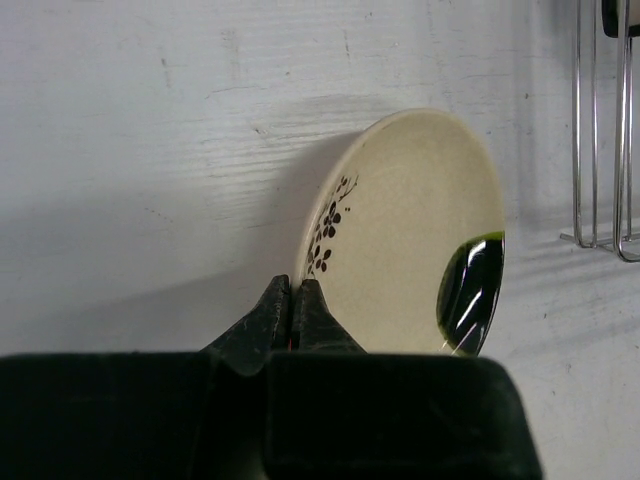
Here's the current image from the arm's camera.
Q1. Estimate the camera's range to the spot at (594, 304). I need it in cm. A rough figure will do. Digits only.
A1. 26

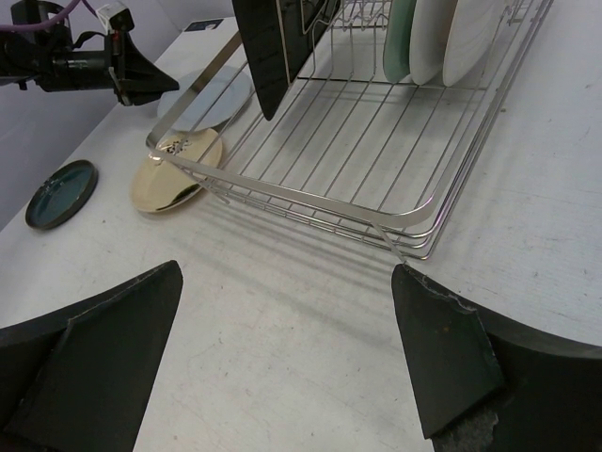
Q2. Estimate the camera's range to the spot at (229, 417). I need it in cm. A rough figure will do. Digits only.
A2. 30

